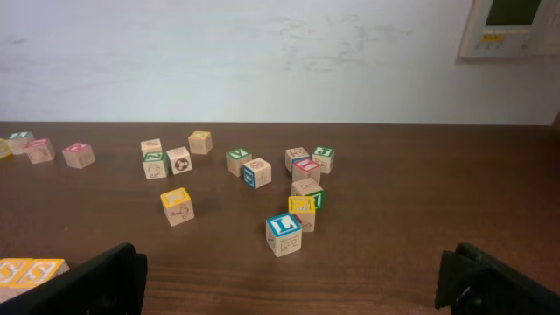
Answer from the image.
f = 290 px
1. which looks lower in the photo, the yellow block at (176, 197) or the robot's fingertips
the robot's fingertips
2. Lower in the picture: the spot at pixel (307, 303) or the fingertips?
the spot at pixel (307, 303)
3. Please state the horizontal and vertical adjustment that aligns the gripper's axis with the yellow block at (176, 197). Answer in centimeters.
12.5 cm left, 11.8 cm down
